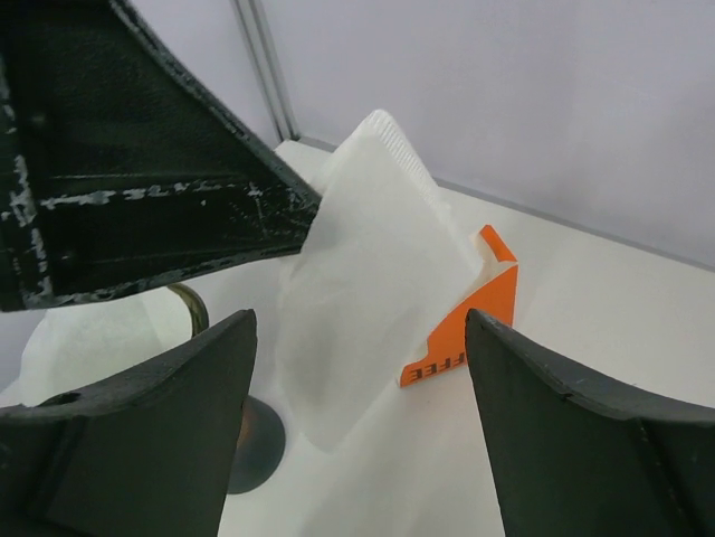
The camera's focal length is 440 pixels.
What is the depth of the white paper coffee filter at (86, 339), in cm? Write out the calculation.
Actual size ≈ 9.9 cm
Opposite edges: (22, 365), (183, 302)
Size in pixels = sqrt((183 - 22)^2 + (365 - 302)^2) = 173 px
Distance = focal length * actual size / size in pixels = 440 * 9.9 / 173 = 25.2 cm
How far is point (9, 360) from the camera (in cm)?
56.3
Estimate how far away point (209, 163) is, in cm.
10.9
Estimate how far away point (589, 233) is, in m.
0.564
